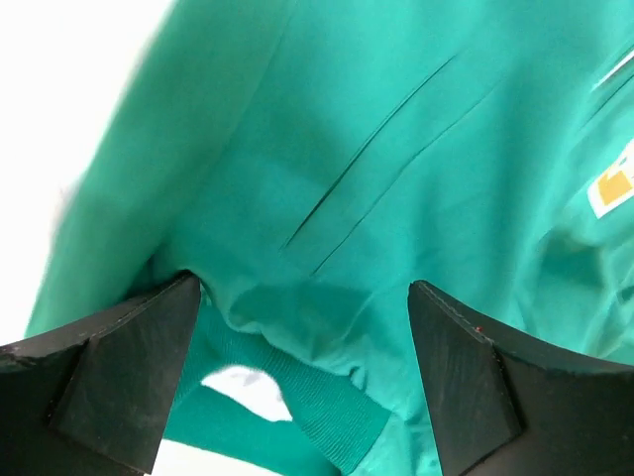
What's the distance from my viewpoint to the surface at (45, 101)? A rough figure will do. Use a full sentence.
Answer:
Along the camera's viewing axis, the surface at (45, 101) is 4 inches out.
What's the distance from my viewpoint to the surface at (374, 203)? A rough figure will do. Use a full sentence.
Answer:
Along the camera's viewing axis, the surface at (374, 203) is 6 inches out.
What's the distance from my viewpoint to the jacket at (376, 119)? A rough figure will do. Use a full sentence.
Answer:
Along the camera's viewing axis, the jacket at (376, 119) is 6 inches out.
What's the distance from my viewpoint to the surface at (423, 98)? A rough figure will do. Use a full sentence.
Answer:
Along the camera's viewing axis, the surface at (423, 98) is 6 inches out.
